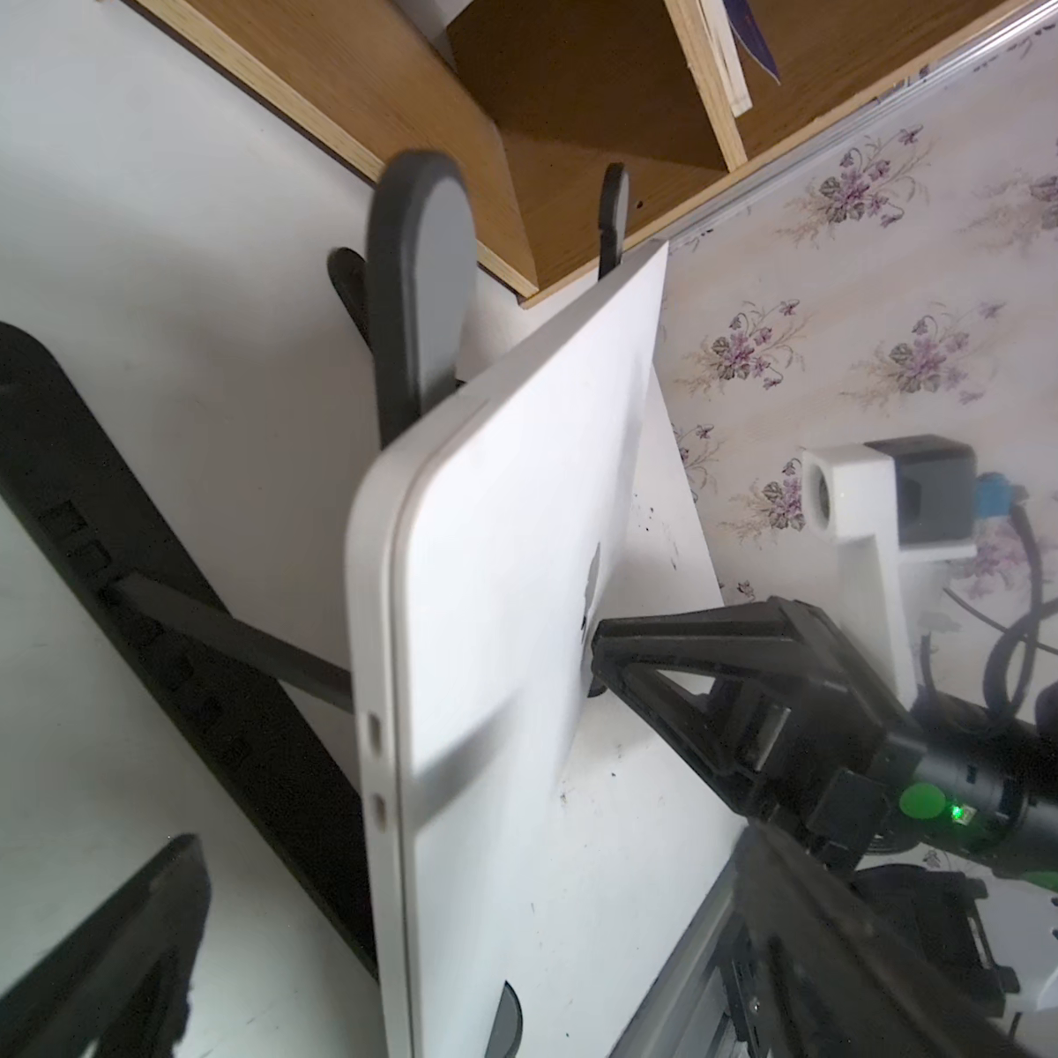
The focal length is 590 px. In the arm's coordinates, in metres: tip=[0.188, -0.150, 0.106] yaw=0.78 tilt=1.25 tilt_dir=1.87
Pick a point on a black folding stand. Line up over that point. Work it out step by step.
Black folding stand: at (85, 569)
Spot straight below the gripper: (437, 859)
Gap right in the picture ~ -0.036 m
Gap up in the picture ~ 0.062 m
Picture right, in the arm's axes = (cos(yaw), sin(yaw)) = (cos(0.78), sin(0.78)) = (0.711, 0.703)
Picture up, in the arm's axes = (-sin(yaw), cos(yaw)) = (-0.703, 0.711)
Move = gap right * picture right + gap up * picture up = -0.036 * (0.711, 0.703) + 0.062 * (-0.703, 0.711) = (-0.069, 0.019) m
New position = tip + move = (0.188, -0.150) + (-0.069, 0.019) = (0.119, -0.131) m
Length of the move = sqrt((-0.069)**2 + 0.019**2) = 0.072 m
Lined up already (within 0.02 m)? 0.072 >= 0.02, so no
